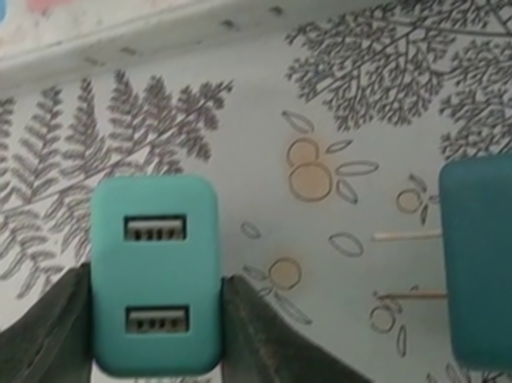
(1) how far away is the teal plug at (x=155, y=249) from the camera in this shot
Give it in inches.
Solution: 5.3
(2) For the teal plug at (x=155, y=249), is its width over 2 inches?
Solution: No.
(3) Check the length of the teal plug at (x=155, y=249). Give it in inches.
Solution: 1.6
